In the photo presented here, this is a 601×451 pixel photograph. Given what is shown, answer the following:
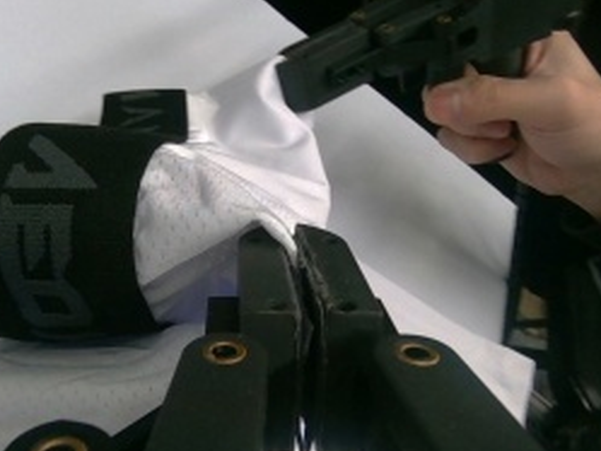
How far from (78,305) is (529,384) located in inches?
10.62

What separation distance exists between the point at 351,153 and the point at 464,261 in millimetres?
107

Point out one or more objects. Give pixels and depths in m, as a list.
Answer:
- waistband [44,237]: 0.125 m

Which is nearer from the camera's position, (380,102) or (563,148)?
(563,148)

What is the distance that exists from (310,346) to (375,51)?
0.559ft

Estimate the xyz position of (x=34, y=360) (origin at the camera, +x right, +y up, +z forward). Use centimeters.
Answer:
(-8.7, -4.4, 16.1)

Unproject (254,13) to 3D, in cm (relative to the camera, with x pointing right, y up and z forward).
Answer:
(-3.7, 16.8, 41.5)

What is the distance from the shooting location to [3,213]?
12.3 centimetres

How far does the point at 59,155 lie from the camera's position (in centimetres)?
12.0

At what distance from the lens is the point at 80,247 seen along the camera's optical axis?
11.5 cm

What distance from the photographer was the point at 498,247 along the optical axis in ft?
1.341

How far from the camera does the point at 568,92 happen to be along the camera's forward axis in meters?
0.254

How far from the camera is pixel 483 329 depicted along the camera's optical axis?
336 mm

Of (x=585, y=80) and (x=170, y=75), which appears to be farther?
(x=170, y=75)

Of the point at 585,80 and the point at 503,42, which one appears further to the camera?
the point at 585,80

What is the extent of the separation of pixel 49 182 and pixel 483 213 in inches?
14.60

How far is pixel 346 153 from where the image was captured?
0.366 metres

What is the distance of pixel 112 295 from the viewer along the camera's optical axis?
118 mm
